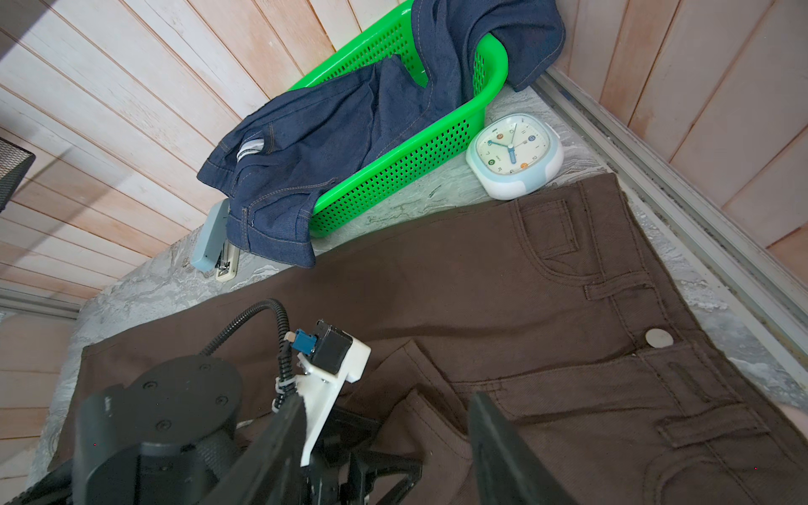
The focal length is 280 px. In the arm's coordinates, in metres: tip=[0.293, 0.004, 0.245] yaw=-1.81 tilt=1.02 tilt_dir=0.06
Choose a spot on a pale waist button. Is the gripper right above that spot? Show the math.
Pale waist button: at (659, 338)
Spot straight below the gripper: (481, 405)
Offset right in the picture ~ 0.151 m
Offset up in the picture ~ 0.045 m
Picture right, in the arm's axes = (cos(yaw), sin(yaw)) = (cos(-1.81), sin(-1.81)) = (-0.237, -0.972)
Picture up, in the arm's axes = (-sin(yaw), cos(yaw)) = (0.972, -0.237)
Move = offset right * picture right + offset up * picture up = 0.151 * (-0.237, -0.972) + 0.045 * (0.972, -0.237) = (0.008, -0.157) m
Target = tip + move = (0.293, 0.004) + (0.008, -0.157) = (0.301, -0.153) m
Distance to move = sqrt(0.008**2 + (-0.157)**2) = 0.157 m
Lined up (within 0.02 m)? 0.157 >= 0.02, so no
